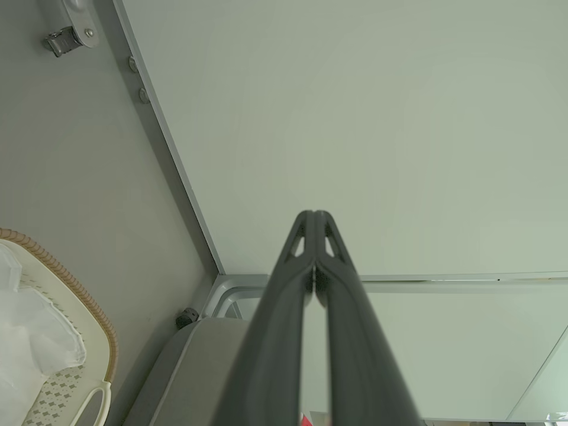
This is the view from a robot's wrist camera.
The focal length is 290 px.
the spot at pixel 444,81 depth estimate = 0.528 m
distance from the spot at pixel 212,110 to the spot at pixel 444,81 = 0.490 m
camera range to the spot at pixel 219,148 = 0.711 m
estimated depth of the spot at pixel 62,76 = 0.529 m
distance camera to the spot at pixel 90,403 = 0.410 m
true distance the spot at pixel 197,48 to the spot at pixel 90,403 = 0.630 m
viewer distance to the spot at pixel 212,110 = 0.657 m
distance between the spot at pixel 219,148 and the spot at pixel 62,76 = 0.321 m
